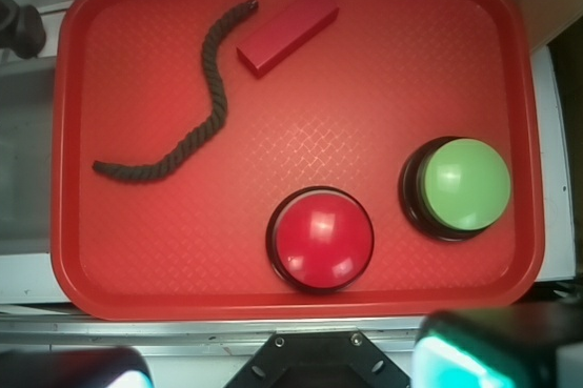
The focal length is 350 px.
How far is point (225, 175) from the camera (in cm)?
29.4
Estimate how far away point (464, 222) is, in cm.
26.2
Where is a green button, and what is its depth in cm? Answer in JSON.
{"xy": [463, 183], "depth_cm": 26.2}
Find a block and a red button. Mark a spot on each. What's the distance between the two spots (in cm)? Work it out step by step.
Block: at (286, 31), depth ≈ 29.0 cm
Red button: at (319, 238), depth ≈ 26.3 cm
Offset in the image plane ≈ 17.9 cm
Depth offset = 29.0 - 26.3 = 2.7 cm
Total distance = sqrt(offset in the image plane^2 + depth offset^2) = sqrt(17.9^2 + 2.7^2) = 18.1 cm
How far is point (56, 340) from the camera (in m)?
0.286
